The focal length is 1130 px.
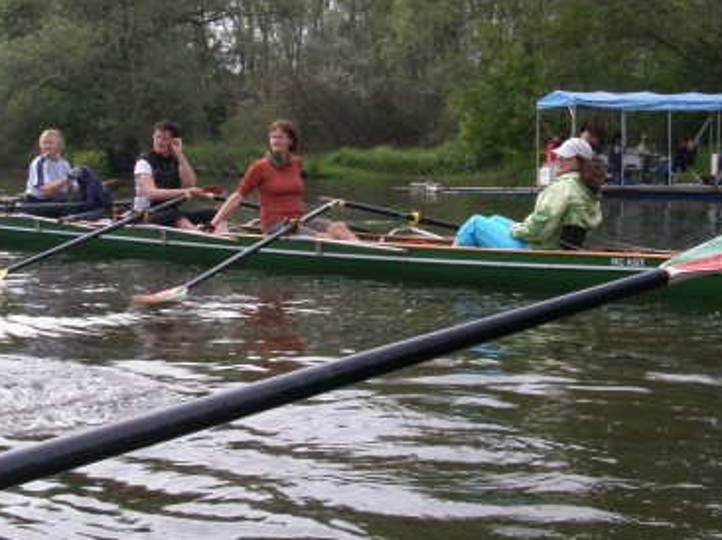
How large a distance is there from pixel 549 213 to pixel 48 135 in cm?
600

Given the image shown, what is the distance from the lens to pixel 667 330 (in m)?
8.43

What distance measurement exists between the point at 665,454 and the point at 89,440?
352 centimetres

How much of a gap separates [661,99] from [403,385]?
785 inches

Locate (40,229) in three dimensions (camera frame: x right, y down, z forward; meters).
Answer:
(-3.67, -0.46, 12.72)

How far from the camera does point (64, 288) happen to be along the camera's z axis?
10347 millimetres

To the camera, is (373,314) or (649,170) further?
(649,170)

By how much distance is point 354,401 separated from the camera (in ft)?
20.1

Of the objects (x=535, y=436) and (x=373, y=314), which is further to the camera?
(x=373, y=314)

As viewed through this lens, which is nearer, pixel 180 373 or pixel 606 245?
pixel 180 373

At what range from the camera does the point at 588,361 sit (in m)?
7.32

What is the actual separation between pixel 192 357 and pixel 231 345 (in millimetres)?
465

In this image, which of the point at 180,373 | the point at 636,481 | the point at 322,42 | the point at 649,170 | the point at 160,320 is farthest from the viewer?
the point at 322,42

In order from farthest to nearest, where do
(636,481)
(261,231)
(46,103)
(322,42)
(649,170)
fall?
(322,42)
(46,103)
(649,170)
(261,231)
(636,481)

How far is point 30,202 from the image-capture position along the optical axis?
1292cm

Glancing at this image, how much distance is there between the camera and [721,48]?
31136 millimetres

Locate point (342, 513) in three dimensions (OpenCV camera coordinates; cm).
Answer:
(-7, 94, 443)

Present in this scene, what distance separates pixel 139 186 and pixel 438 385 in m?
6.17

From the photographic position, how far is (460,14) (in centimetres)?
3462

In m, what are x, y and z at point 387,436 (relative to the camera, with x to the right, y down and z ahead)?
(0.12, 0.80, 5.47)

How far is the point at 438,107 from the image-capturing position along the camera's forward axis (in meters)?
39.4

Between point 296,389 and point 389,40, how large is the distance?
34835 mm

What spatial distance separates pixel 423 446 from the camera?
5309 mm
